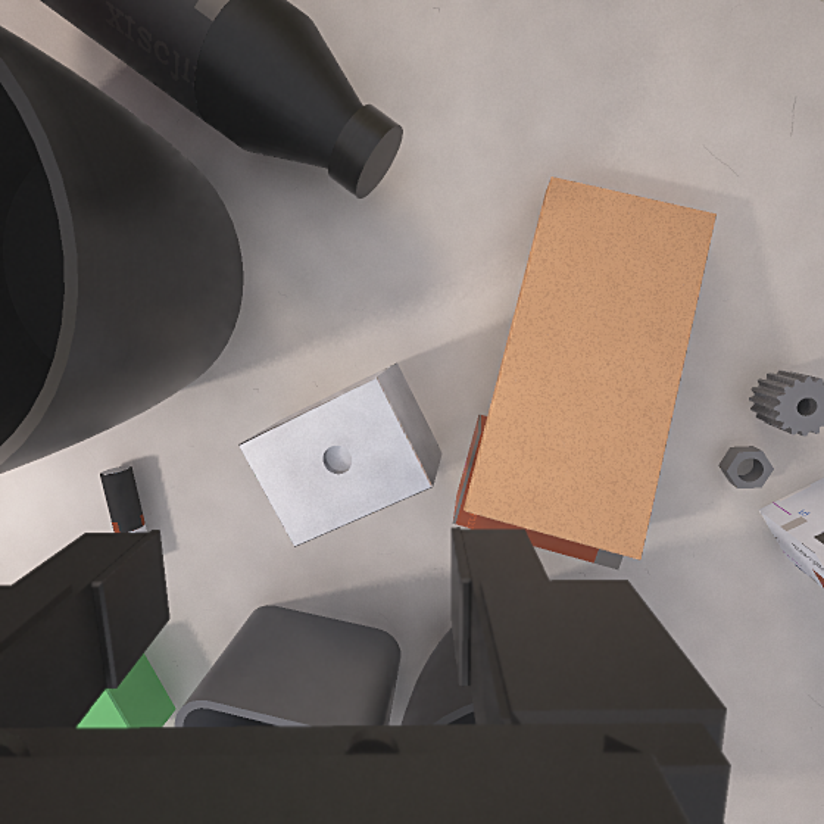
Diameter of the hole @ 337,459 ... 1.1cm
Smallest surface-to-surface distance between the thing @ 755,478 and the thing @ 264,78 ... 18.6cm
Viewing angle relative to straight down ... 14 deg
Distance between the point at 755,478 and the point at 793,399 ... 3.9cm
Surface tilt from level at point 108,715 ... 0 deg
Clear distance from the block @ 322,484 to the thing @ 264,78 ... 6.7cm
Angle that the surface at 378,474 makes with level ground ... 0 deg
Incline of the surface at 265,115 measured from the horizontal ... 38 deg
